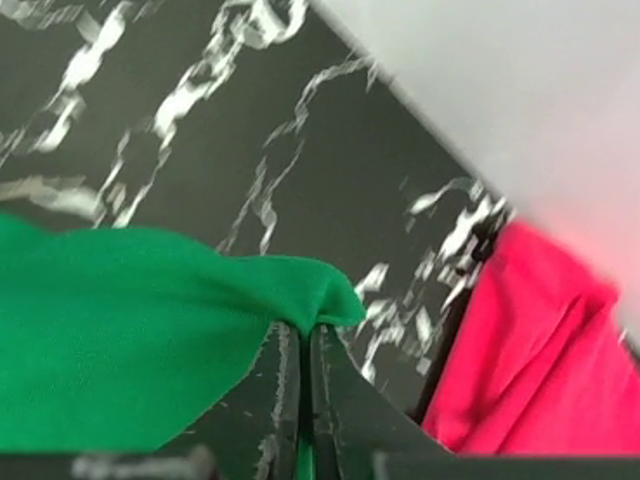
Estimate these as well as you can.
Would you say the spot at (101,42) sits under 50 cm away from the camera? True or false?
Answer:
true
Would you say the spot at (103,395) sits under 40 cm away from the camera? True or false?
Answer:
true
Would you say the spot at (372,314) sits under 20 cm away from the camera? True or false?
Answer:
false
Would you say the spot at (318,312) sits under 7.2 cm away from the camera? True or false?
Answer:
false
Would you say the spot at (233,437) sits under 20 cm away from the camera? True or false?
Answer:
true
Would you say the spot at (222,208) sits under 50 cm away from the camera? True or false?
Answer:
true
